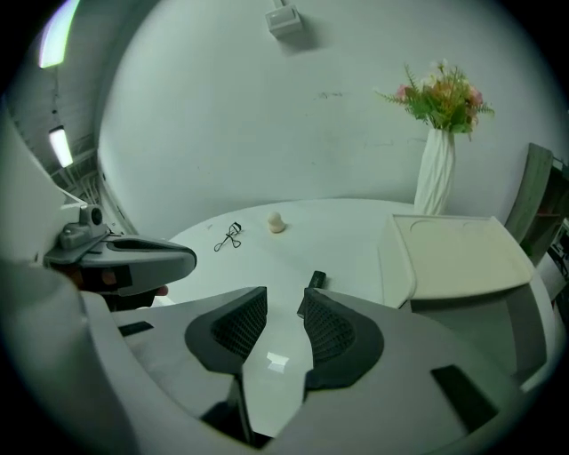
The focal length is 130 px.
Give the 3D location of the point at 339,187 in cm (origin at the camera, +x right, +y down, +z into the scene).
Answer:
(17.1, -11.8, 40.1)

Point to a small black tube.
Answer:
[316, 279]

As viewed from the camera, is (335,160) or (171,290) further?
(335,160)

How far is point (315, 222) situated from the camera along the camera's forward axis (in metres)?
0.34

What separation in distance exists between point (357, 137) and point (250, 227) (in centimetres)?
40.1

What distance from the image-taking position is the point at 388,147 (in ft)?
0.93

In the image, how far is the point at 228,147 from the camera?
0.43 metres

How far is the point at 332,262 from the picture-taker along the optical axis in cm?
23.0

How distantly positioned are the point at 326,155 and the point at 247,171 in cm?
28.1

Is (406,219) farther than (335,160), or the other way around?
(335,160)

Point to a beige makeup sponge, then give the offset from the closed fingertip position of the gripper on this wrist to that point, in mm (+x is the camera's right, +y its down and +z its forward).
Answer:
(277, 222), offset (-11, -59, 226)

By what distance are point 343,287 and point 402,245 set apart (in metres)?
0.10

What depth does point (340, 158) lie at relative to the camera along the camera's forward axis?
350mm

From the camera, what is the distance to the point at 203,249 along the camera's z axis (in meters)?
0.36

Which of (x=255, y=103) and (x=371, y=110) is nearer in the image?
(x=371, y=110)

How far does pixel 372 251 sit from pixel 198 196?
0.76m

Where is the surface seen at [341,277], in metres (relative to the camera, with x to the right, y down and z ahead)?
(0.092, 0.086, 0.201)

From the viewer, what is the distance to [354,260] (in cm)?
21.9

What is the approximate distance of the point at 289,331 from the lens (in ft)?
0.51

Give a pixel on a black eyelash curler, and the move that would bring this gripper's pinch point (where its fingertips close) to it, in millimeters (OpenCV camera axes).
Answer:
(230,235), offset (-152, -21, 270)
